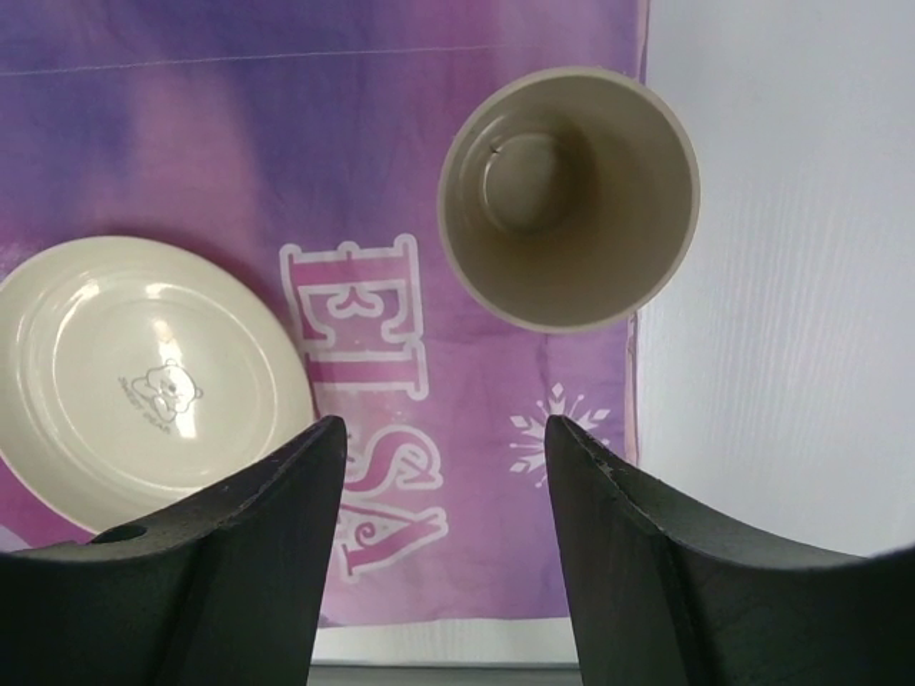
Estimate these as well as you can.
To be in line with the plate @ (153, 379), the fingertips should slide 0.182 m to the left.
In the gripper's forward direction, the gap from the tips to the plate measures 0.125 m.
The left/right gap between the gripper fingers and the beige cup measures 0.065 m to the right.
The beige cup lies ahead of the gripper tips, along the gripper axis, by 0.180 m.
